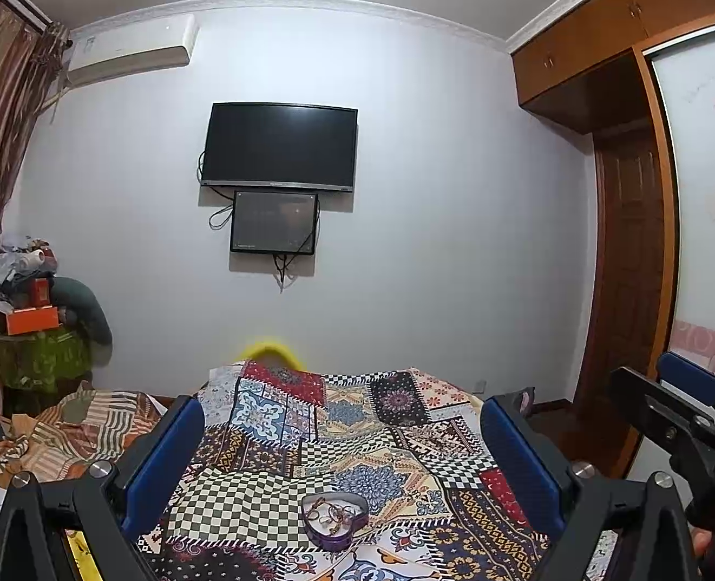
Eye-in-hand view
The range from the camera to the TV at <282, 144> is 1.46 meters.
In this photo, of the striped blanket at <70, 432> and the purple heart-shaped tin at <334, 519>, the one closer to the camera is the purple heart-shaped tin.
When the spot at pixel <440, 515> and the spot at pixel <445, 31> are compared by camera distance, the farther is the spot at pixel <445, 31>.
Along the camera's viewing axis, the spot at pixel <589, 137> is 1.83 meters out.
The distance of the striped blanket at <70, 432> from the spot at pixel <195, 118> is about 1.53 meters.
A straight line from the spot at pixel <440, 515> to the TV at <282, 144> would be 1.55 meters long.
